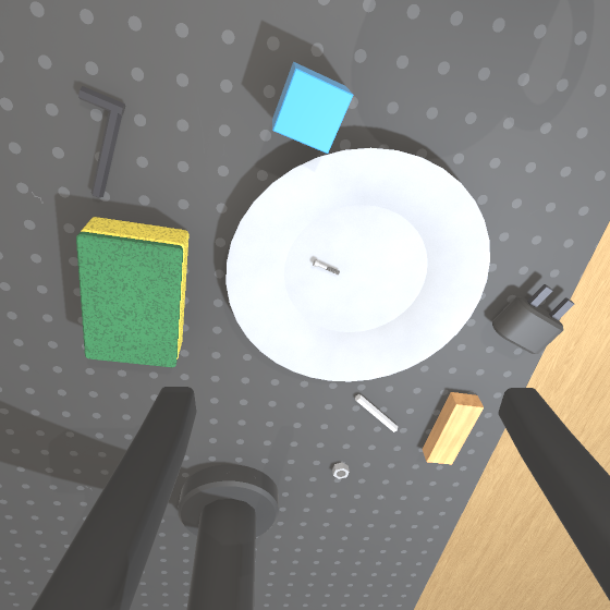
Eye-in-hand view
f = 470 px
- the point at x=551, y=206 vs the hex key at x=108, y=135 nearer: hex key at x=108, y=135
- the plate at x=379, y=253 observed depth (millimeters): 306
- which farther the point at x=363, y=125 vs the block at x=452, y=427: block at x=452, y=427
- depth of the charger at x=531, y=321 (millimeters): 322
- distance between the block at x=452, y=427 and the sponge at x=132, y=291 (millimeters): 268
